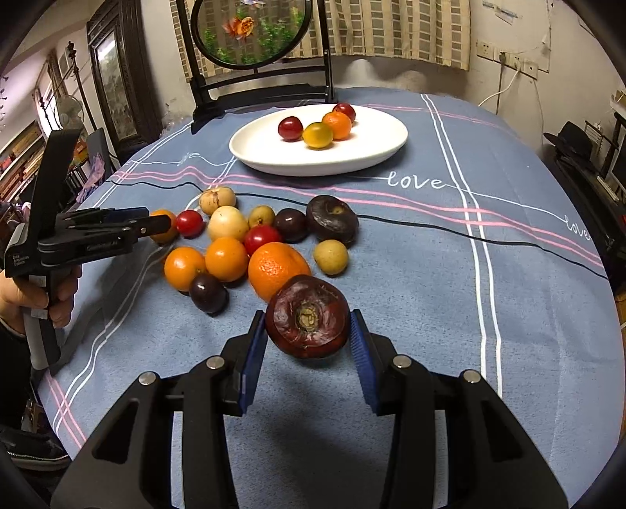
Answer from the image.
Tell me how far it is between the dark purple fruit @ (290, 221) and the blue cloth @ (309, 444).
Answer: 16.6 cm.
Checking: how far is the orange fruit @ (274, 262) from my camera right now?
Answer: 15.1 cm.
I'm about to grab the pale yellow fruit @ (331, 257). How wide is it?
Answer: 2.4 cm.
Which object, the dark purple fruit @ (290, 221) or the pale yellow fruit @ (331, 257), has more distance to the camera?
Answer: The dark purple fruit.
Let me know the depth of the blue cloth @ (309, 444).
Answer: 10.5 cm.
